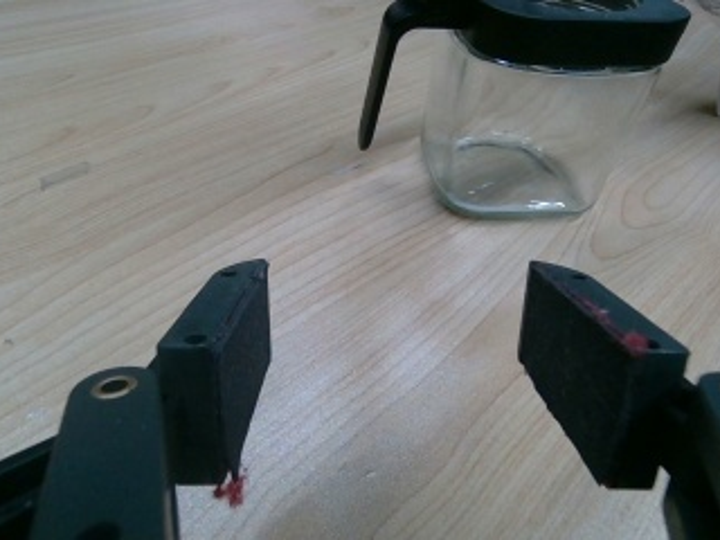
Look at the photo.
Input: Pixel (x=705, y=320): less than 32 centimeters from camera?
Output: Yes
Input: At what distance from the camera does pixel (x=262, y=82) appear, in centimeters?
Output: Depth: 29.3 centimeters.
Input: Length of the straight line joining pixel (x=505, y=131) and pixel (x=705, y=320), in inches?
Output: That's roughly 3.9 inches.
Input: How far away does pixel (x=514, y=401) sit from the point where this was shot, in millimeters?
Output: That's 148 millimeters.
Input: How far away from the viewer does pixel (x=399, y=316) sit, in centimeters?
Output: The camera is 16.9 centimeters from pixel (x=399, y=316).
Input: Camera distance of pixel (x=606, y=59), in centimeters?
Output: It's 16.1 centimeters away.
